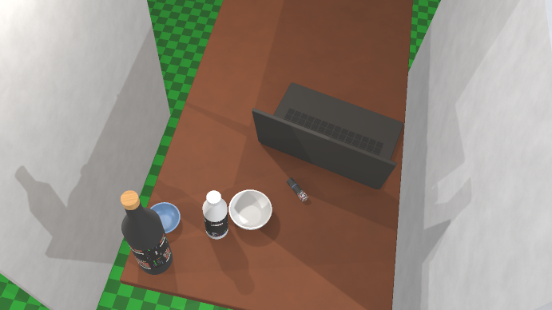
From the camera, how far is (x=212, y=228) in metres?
1.031

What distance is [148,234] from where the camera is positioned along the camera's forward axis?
868 mm

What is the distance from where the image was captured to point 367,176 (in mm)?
1123

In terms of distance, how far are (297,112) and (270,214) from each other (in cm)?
32.6

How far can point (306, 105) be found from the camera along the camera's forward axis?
4.247 ft

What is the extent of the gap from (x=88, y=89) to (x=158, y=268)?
703mm

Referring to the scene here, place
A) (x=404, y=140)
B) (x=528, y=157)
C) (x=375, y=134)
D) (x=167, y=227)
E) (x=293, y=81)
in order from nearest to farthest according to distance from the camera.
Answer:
(x=528, y=157)
(x=167, y=227)
(x=375, y=134)
(x=293, y=81)
(x=404, y=140)

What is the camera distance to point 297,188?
1.150 metres

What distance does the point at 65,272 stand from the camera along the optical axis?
1.514 metres

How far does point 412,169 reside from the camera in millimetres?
1466

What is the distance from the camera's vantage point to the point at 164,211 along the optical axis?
3.629 ft

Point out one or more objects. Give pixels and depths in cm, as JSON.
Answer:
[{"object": "bowl", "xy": [250, 209], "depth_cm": 112.6}, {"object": "laptop", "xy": [335, 125], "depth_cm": 126.4}, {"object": "bottle", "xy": [145, 235], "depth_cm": 86.5}]

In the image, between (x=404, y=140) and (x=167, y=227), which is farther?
(x=404, y=140)

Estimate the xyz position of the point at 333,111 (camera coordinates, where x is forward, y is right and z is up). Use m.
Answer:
(1.290, 0.154, 0.117)

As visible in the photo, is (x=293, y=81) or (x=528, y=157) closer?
(x=528, y=157)

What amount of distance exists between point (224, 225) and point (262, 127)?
0.245 m

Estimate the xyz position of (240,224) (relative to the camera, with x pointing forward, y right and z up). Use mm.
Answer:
(1095, -84, -161)

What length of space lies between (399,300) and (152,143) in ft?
4.376
